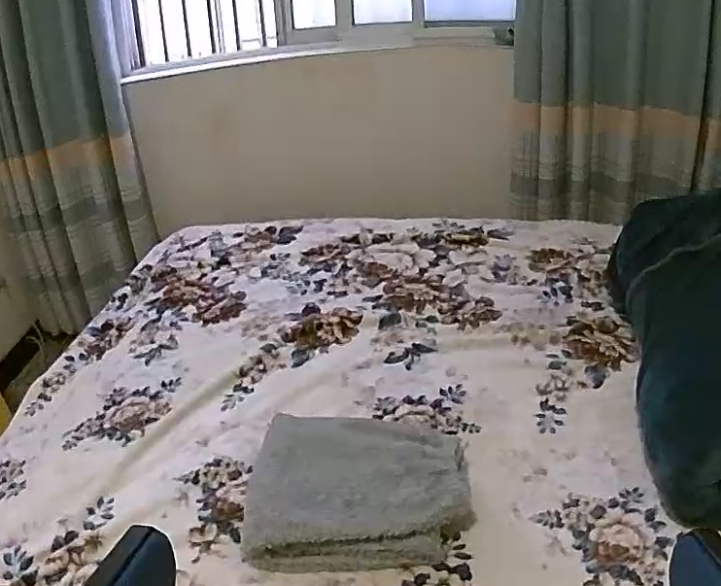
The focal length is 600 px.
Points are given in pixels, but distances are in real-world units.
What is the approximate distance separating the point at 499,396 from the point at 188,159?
4.685 ft

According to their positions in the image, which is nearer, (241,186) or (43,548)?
(43,548)

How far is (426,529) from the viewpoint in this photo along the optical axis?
2.400ft

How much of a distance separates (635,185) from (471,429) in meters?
1.152

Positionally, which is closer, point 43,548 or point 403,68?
point 43,548

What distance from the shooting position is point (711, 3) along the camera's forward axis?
134.7 centimetres

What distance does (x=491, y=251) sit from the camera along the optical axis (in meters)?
1.488

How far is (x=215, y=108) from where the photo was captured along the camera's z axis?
1886mm

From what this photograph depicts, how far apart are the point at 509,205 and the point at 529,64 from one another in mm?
478

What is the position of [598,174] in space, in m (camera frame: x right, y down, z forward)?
(0.722, -0.380, 1.717)

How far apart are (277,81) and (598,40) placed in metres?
0.982

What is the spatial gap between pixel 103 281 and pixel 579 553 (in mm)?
1925

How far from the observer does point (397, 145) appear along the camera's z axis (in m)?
1.865

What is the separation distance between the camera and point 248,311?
53.66 inches

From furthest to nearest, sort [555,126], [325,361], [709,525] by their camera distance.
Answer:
[555,126] > [325,361] > [709,525]

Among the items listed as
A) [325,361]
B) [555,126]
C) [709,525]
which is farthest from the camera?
[555,126]

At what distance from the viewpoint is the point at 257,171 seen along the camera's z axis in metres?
1.977

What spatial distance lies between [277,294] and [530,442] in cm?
71.4

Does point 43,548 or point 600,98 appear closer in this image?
point 43,548

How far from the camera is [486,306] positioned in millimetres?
1277

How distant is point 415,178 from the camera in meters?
1.906

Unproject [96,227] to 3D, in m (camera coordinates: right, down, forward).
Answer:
(-0.960, -0.252, 2.017)

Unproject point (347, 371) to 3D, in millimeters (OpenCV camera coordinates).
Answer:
(-26, 150, 1135)
